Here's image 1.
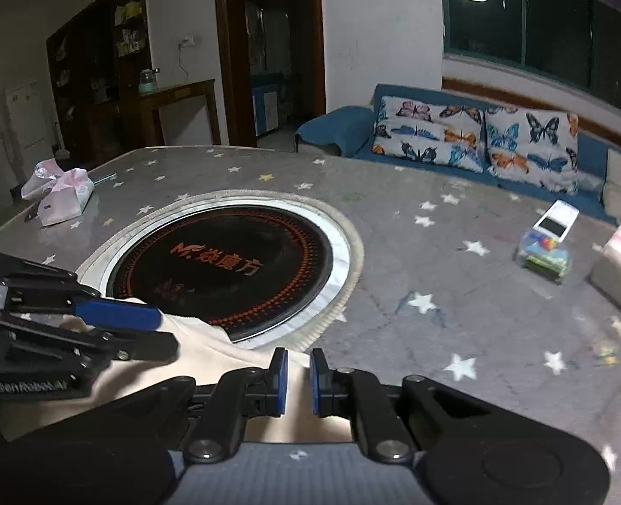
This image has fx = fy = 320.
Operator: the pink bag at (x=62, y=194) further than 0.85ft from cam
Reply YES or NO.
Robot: YES.
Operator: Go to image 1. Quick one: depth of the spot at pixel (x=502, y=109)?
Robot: Around 4.8ft.
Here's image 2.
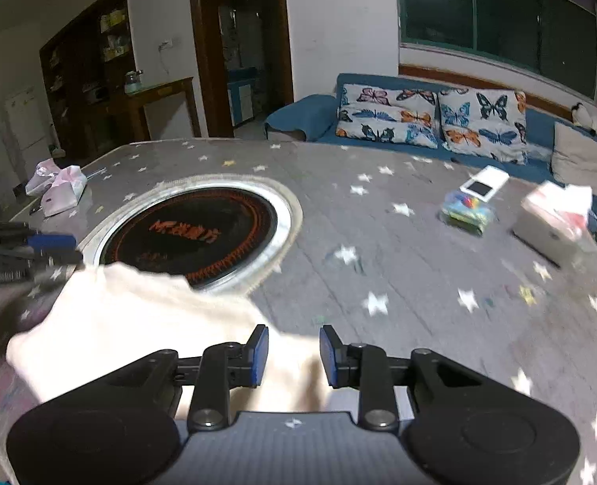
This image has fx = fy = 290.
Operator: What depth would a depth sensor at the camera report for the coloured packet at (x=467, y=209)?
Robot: Around 1.1ft.
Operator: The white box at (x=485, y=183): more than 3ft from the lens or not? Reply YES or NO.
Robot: NO.
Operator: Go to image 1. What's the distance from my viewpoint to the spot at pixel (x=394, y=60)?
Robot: Around 5.7ft.
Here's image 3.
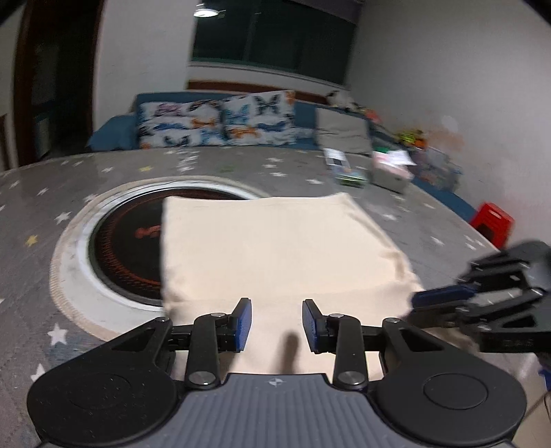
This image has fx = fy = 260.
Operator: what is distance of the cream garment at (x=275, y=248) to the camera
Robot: Around 0.9ft.
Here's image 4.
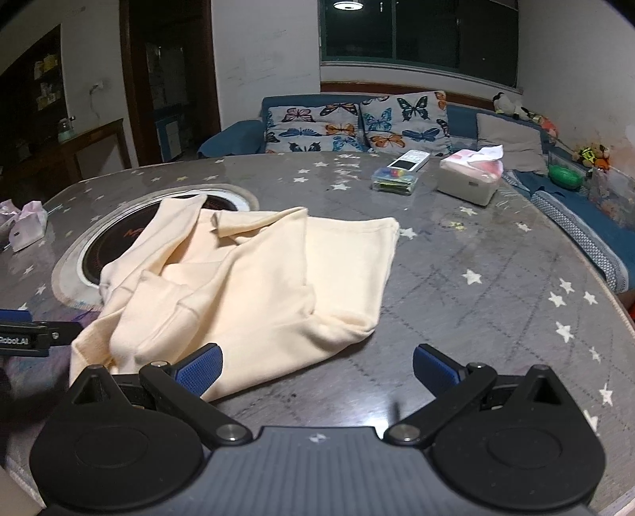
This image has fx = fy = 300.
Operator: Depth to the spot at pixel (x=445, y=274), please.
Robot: Around 0.9ft.
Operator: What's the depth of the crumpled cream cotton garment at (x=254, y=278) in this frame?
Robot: Around 0.8ft.
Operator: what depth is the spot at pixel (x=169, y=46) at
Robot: Around 9.2ft.
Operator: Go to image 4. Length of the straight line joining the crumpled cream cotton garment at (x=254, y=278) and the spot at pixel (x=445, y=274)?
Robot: Around 0.6ft.
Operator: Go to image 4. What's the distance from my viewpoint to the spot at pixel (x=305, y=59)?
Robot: Around 5.7ft.
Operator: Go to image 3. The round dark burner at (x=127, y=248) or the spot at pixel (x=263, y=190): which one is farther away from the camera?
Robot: The spot at pixel (x=263, y=190).
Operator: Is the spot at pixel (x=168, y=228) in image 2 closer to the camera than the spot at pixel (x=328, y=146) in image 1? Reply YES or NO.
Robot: YES.
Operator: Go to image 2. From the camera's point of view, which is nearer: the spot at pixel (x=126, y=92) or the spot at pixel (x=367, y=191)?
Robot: The spot at pixel (x=367, y=191).
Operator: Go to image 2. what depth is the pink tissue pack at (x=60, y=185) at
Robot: Around 1.4ft.
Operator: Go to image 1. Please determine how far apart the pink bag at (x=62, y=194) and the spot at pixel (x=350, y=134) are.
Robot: Around 4.2ft.
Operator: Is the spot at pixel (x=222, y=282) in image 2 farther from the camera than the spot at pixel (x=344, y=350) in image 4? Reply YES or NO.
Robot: YES.
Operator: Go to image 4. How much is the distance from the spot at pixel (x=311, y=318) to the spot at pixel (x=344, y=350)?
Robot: Around 0.1ft.
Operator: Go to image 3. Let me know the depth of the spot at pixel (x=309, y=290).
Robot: Around 0.8ft.
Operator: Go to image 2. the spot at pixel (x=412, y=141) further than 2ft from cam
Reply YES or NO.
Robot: YES.
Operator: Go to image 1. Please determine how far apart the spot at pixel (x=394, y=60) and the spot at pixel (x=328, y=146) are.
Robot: Around 3.3ft.
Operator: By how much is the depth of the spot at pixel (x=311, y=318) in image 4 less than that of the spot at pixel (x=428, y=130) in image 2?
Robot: 4.5ft.
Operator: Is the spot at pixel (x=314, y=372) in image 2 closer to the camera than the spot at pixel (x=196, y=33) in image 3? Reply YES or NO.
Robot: YES.
